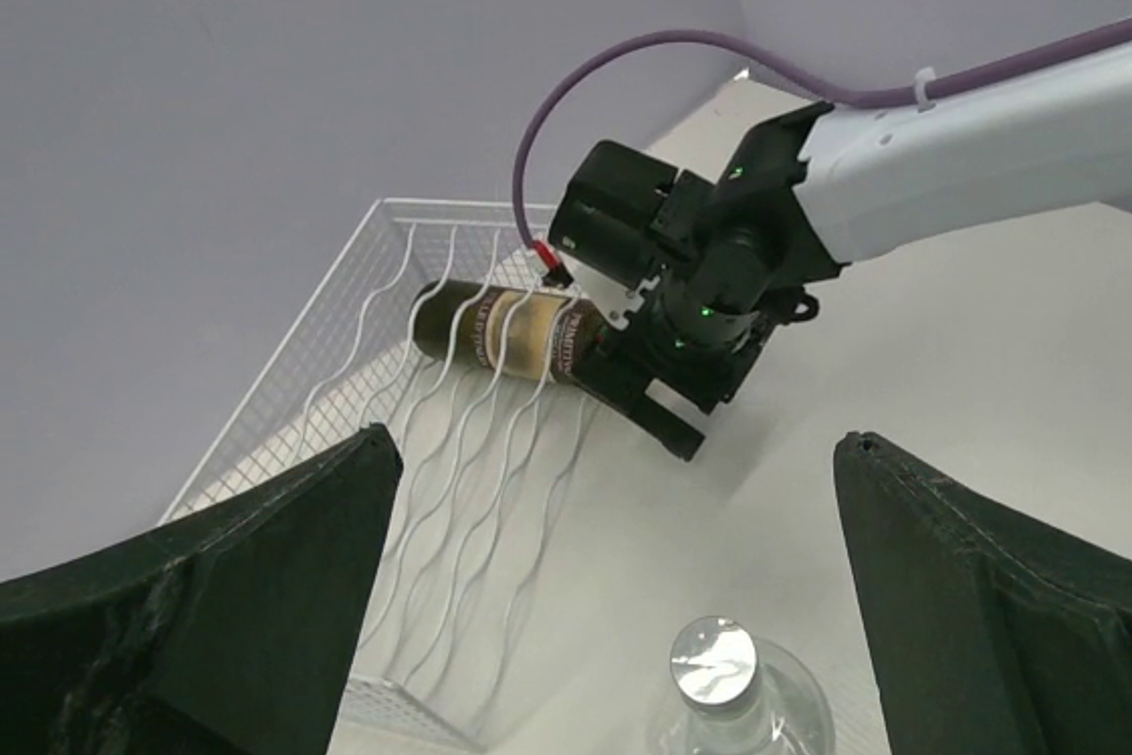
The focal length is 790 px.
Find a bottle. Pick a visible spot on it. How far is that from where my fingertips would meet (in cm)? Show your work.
Where the fingertips would meet: at (617, 450), depth ≈ 14.9 cm
Bottle: at (741, 725), depth ≈ 30.8 cm
Forward = object depth − fingertip depth = 30.8 − 14.9 = 15.9 cm
Right of the fingertips ≈ 4.2 cm
Down from the fingertips ≈ 12.8 cm
Total distance = √(forward² + right² + down²) = √(15.9² + 4.2² + 12.8²) = 20.8 cm
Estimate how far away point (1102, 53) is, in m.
0.278
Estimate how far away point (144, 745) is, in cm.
7.5
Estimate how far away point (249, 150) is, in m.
0.594
